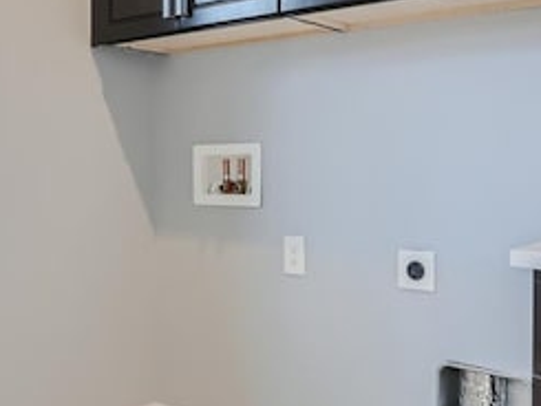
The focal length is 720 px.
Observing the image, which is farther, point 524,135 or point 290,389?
point 290,389

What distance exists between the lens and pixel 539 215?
6.00 feet

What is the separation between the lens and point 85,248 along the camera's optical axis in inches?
96.5

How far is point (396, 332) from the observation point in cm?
210

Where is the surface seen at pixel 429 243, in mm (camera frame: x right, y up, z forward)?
(440, -109, 2015)

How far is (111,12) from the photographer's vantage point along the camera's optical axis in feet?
7.58

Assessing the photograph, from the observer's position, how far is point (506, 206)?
188 cm

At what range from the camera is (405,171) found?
2043 mm

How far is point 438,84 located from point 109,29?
3.56ft

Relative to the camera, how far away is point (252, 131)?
2366 mm

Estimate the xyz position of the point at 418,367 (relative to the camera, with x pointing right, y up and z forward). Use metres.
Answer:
(0.41, -0.45, 2.07)

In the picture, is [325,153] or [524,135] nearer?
[524,135]

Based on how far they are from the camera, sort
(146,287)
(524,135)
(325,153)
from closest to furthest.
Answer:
(524,135) < (325,153) < (146,287)

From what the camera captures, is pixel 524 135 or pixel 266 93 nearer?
pixel 524 135

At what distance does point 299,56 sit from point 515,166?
0.75 meters

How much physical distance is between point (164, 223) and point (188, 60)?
0.61m

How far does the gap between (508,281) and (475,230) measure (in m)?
0.15

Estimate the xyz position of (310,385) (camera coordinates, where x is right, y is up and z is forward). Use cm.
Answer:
(12, -56, 230)

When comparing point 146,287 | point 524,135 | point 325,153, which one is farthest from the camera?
point 146,287

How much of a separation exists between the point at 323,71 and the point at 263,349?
93 cm

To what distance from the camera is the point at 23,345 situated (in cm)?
230

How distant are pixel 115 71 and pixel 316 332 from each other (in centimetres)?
113

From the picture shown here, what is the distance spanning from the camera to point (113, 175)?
2.53 meters
